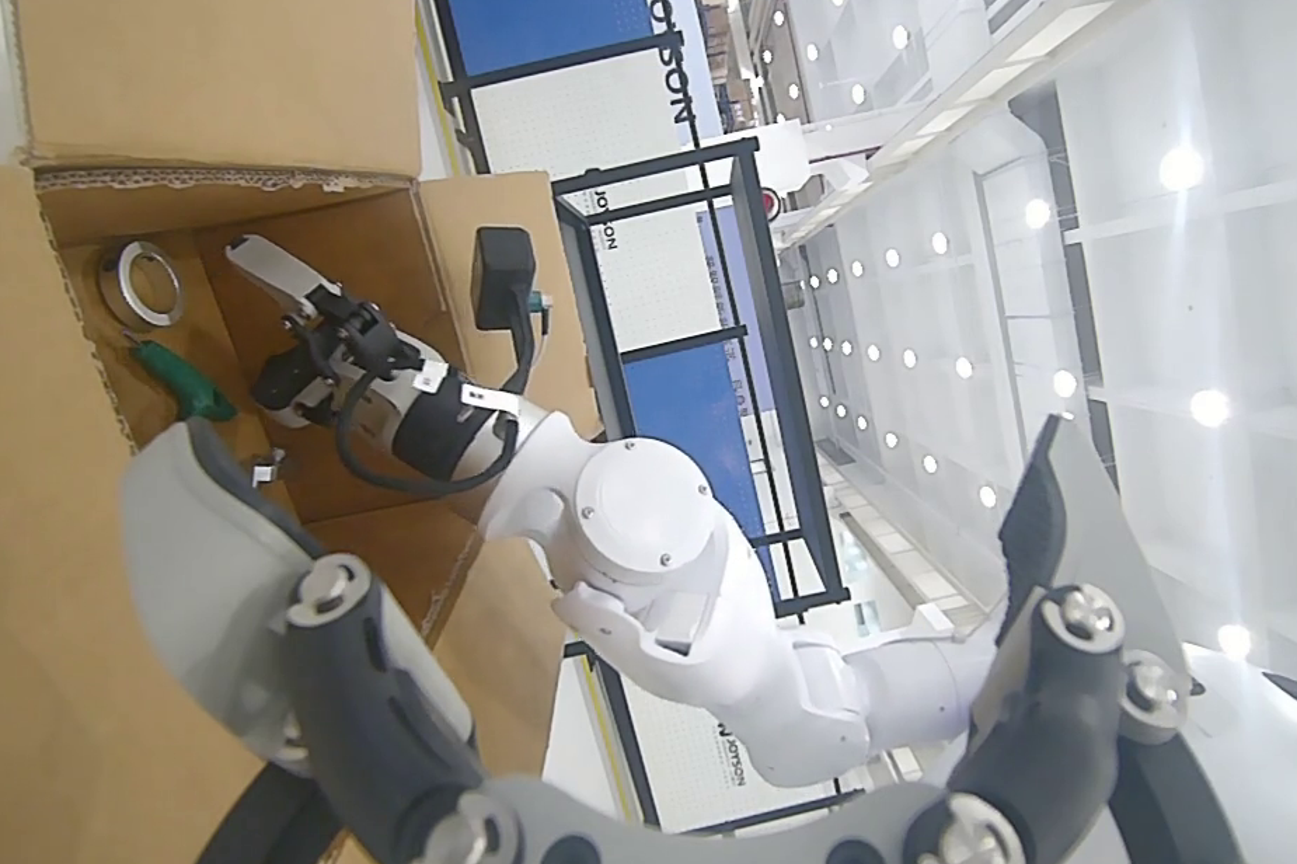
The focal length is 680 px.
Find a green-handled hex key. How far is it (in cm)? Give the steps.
Pixel: (182, 378)
Endpoints: (142, 340), (216, 422)
Apparent span = sqrt((216 - 142)**2 + (422 - 340)**2) = 110 px
Real span ~ 6.2 cm
Distance from the camera = focal length * real span / apparent span = 680 * 6.2 / 110 = 38.3 cm
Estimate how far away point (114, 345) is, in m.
0.35
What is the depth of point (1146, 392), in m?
4.62
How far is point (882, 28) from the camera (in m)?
5.48
